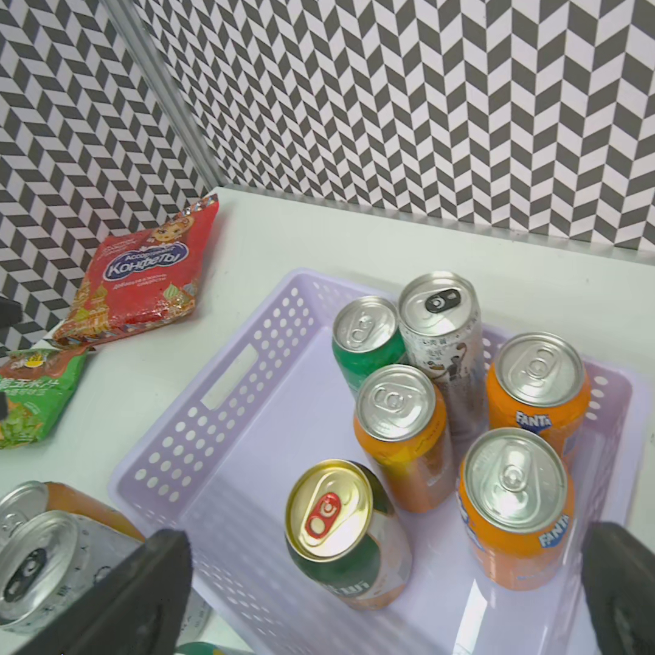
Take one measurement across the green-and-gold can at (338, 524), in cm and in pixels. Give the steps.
True size ≈ 10.6 cm
Edges: (310, 468), (380, 607)
Size in the image = √((380 - 310)² + (607 - 468)²) = 156 px
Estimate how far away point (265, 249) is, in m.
0.619
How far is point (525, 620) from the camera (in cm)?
27.5
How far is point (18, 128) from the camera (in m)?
0.565
